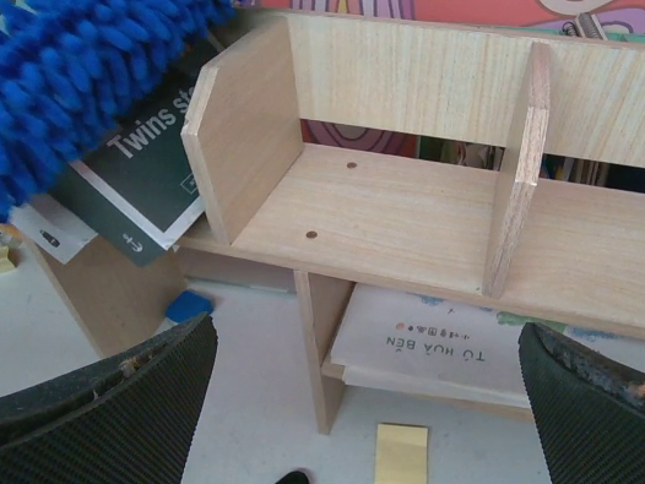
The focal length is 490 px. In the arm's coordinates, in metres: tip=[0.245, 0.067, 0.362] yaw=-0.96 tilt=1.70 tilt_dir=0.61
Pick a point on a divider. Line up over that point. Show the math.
Divider: at (519, 169)
Going straight down, the gripper lands at: (368, 482)
Error right in the image ~ 0.075 m
Error up in the image ~ 0.120 m
Image right, in the arm's axes = (cos(yaw), sin(yaw)) = (cos(-0.96), sin(-0.96)) = (0.574, -0.819)
Image up, in the arm's axes = (-sin(yaw), cos(yaw)) = (0.819, 0.574)
Move = error right * image right + error up * image up = 0.075 * (0.574, -0.819) + 0.120 * (0.819, 0.574) = (0.141, 0.007) m
New position = tip + move = (0.245, 0.067) + (0.141, 0.007) = (0.386, 0.074) m
Distance to move = sqrt(0.141**2 + 0.007**2) = 0.141 m
Lined up already (within 0.02 m)? 0.141 >= 0.02, so no
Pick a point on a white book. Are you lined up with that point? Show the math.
White book: at (402, 341)
Going straight down, the gripper lands at: (368, 482)
Error right in the image ~ 0.027 m
Error up in the image ~ 0.169 m
Image right, in the arm's axes = (cos(yaw), sin(yaw)) = (cos(-0.96), sin(-0.96)) = (0.574, -0.819)
Image up, in the arm's axes = (-sin(yaw), cos(yaw)) = (0.819, 0.574)
Move = error right * image right + error up * image up = 0.027 * (0.574, -0.819) + 0.169 * (0.819, 0.574) = (0.154, 0.075) m
New position = tip + move = (0.245, 0.067) + (0.154, 0.075) = (0.399, 0.142) m
Distance to move = sqrt(0.154**2 + 0.075**2) = 0.171 m
Lined up (within 0.02 m)? 0.171 >= 0.02, so no
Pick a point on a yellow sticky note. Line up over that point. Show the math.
Yellow sticky note: at (402, 445)
Going straight down, the gripper lands at: (368, 482)
Error right in the image ~ 0.032 m
Error up in the image ~ 0.141 m
Image right, in the arm's axes = (cos(yaw), sin(yaw)) = (cos(-0.96), sin(-0.96)) = (0.574, -0.819)
Image up, in the arm's axes = (-sin(yaw), cos(yaw)) = (0.819, 0.574)
Move = error right * image right + error up * image up = 0.032 * (0.574, -0.819) + 0.141 * (0.819, 0.574) = (0.134, 0.055) m
New position = tip + move = (0.245, 0.067) + (0.134, 0.055) = (0.379, 0.122) m
Distance to move = sqrt(0.134**2 + 0.055**2) = 0.145 m
Lined up already (within 0.02 m)? 0.145 >= 0.02, so no
